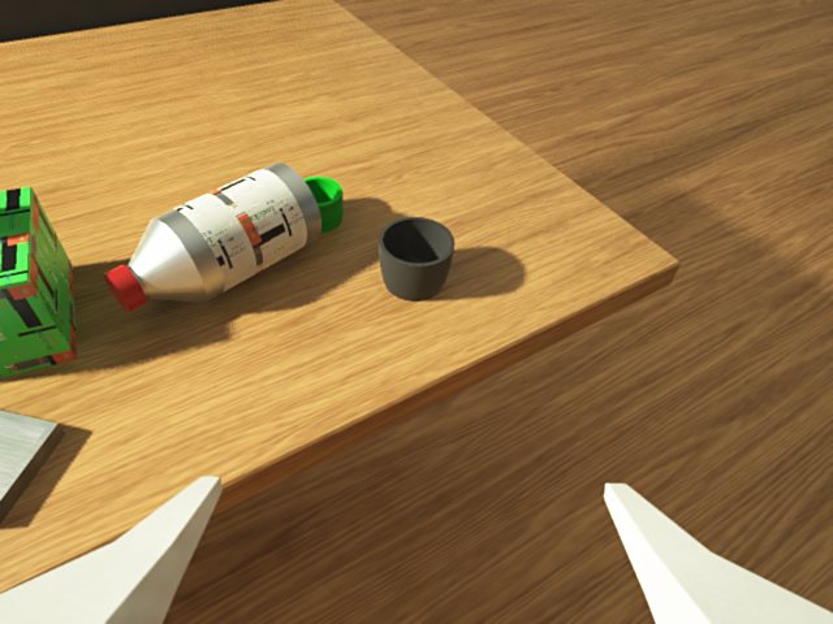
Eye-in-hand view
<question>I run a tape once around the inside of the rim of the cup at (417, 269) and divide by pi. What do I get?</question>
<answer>roughly 5.1 cm</answer>
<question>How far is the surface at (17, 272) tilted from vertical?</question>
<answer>roughly 90 degrees</answer>
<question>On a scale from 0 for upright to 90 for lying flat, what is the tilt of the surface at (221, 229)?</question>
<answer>roughly 52 degrees</answer>
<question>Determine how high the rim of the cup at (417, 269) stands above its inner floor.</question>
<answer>roughly 3.7 cm</answer>
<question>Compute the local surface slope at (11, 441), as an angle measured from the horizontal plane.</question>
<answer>roughly 0 degrees</answer>
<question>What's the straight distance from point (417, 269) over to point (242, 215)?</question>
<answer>roughly 13.0 cm</answer>
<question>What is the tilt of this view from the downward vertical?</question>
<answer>roughly 43 degrees</answer>
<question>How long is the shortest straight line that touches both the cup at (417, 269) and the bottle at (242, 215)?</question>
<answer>roughly 5.0 cm</answer>
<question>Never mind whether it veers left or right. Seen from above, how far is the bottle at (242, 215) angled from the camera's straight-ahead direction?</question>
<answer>roughly 40 degrees</answer>
